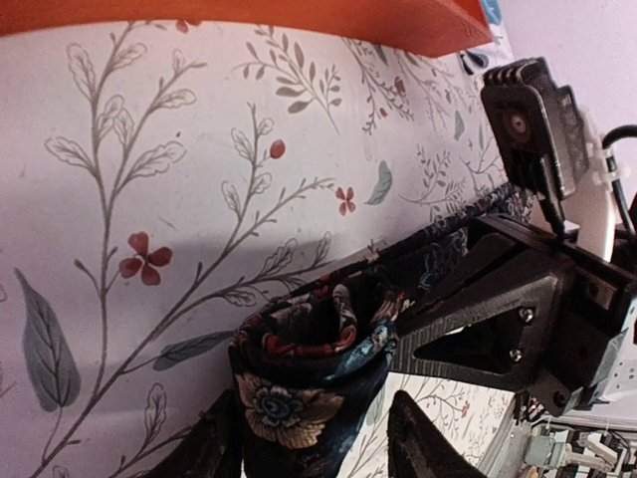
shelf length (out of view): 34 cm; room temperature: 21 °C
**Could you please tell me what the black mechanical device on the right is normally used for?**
Gripping and picking up objects.

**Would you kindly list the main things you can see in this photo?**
I can see a black gripper, a dark floral fabric item, a pale surface with a botanical print, and an orange-red object along the top.

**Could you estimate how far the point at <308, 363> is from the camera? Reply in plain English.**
Roughly 6.5cm from the viewpoint.

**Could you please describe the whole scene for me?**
A black robotic gripper reaches in from the right over a pale surface printed with leafy stems and small red flowers. Near its jaws is a dark, floral-patterned piece of fabric that is bunched or folded, with a long strip of it stretching towards the upper right. An orange-red edge runs along the top left of the view.

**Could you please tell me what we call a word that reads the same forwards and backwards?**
A palindrome.

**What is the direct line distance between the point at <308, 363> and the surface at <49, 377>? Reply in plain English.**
Somewhere around 6.4cm.

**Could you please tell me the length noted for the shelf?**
The shelf's noted length is 34 cm.

